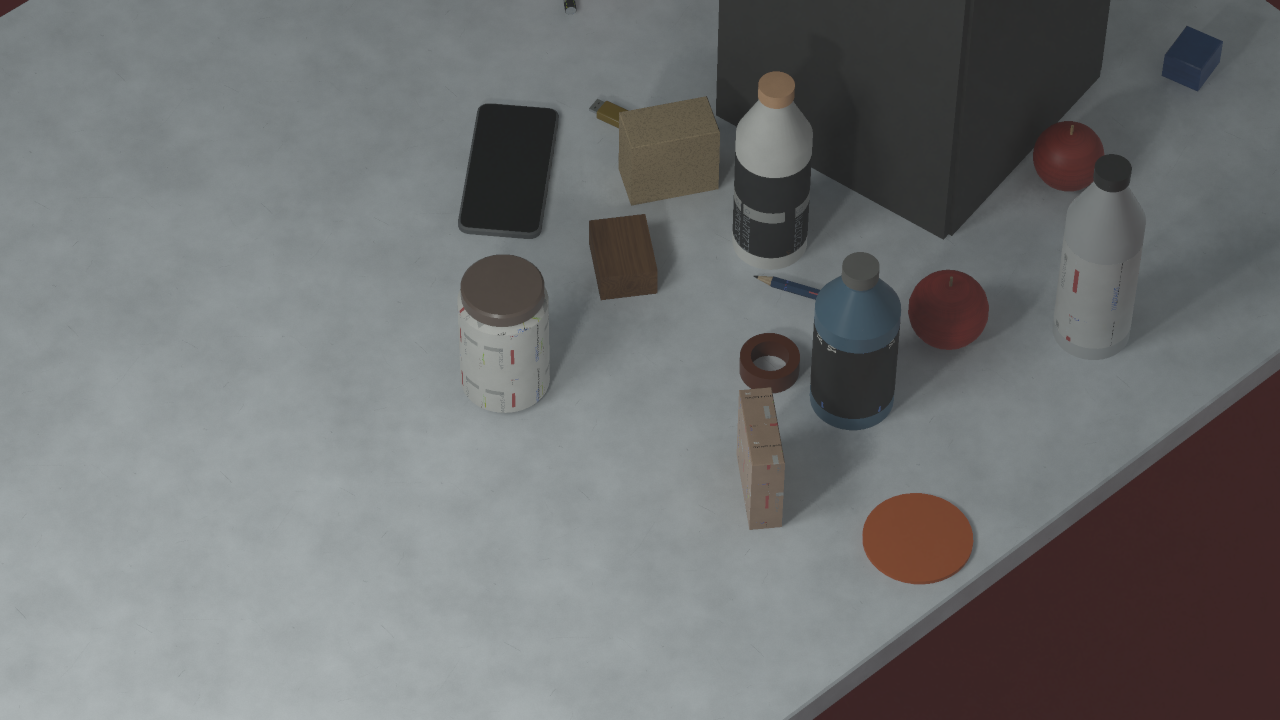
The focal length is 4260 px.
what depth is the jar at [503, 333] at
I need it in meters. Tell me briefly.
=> About 3.44 metres from the camera.
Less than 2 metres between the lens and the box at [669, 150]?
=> no
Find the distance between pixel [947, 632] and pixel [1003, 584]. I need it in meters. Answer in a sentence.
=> That's roughly 0.09 metres.
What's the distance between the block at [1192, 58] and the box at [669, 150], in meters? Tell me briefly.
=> Approximately 0.48 metres.
